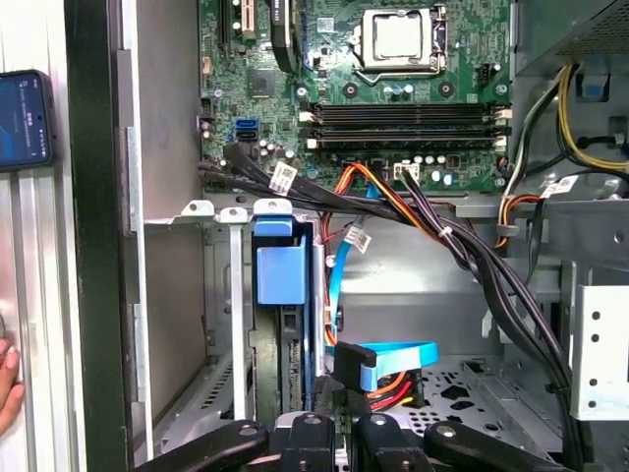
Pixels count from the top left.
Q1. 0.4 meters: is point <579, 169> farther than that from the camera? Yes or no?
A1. No

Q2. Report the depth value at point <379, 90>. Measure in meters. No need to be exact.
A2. Around 0.31 meters

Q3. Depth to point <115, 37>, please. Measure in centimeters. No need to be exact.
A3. Around 16 centimeters

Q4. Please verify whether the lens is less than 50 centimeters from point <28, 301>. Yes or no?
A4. Yes

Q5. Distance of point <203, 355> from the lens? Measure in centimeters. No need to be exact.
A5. Around 31 centimeters

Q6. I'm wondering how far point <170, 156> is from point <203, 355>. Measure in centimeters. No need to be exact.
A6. Around 16 centimeters

